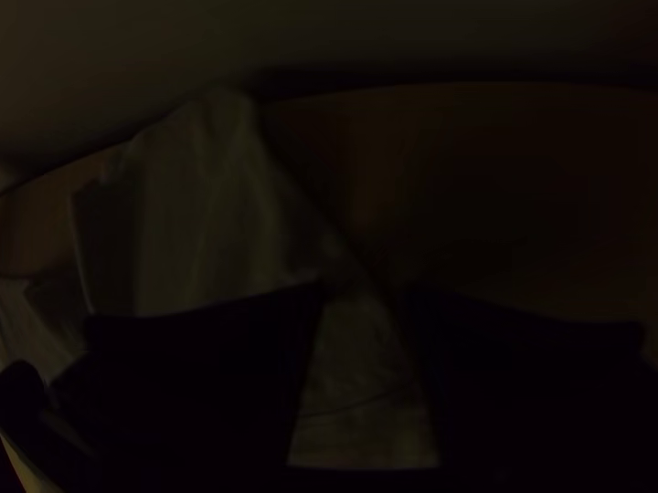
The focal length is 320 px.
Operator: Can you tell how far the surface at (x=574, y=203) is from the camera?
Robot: ~9.7 centimeters.
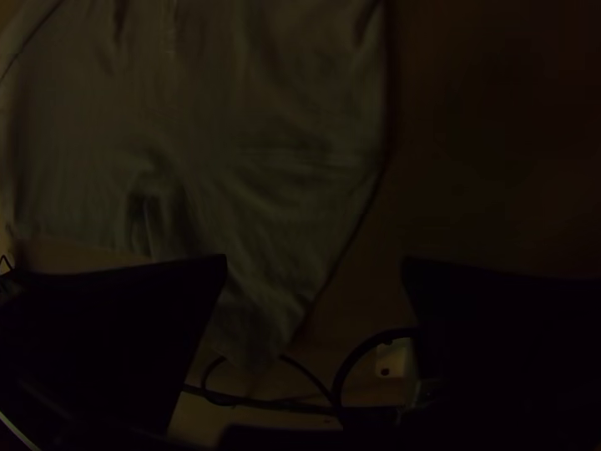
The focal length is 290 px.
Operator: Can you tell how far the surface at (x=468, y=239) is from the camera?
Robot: ~17.4 centimeters.
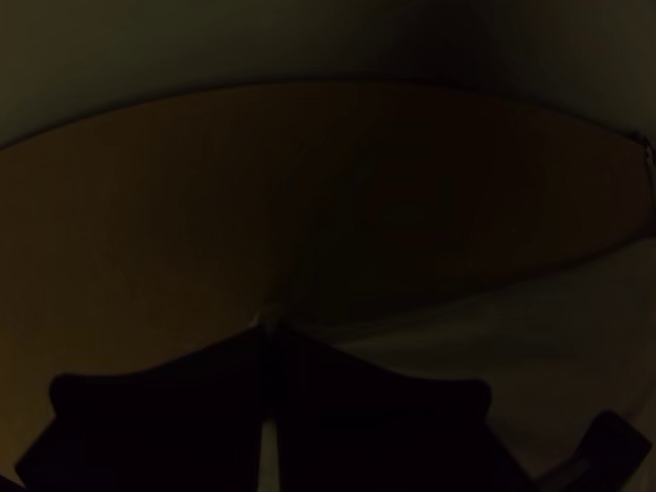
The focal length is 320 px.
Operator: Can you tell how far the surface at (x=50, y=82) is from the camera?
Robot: ~11.3 centimeters.
